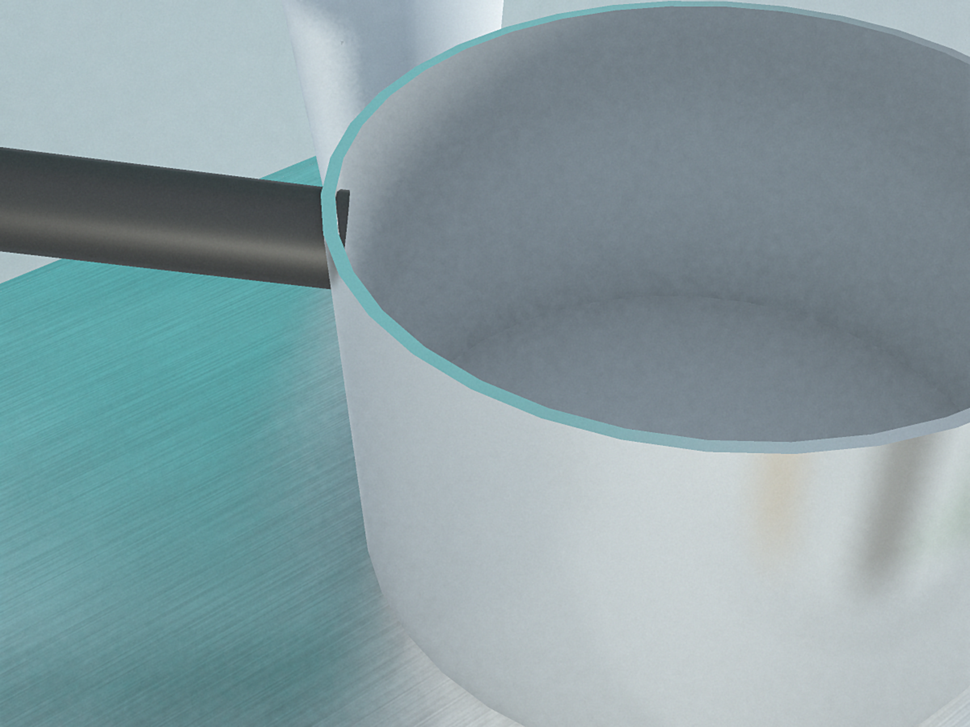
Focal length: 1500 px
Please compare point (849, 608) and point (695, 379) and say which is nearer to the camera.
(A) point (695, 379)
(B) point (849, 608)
B
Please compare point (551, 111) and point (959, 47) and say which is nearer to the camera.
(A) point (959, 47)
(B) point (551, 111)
B
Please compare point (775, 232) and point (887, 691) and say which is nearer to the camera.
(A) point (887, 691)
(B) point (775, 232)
A
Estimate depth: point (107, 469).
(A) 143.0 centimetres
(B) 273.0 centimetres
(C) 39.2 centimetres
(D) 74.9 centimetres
C
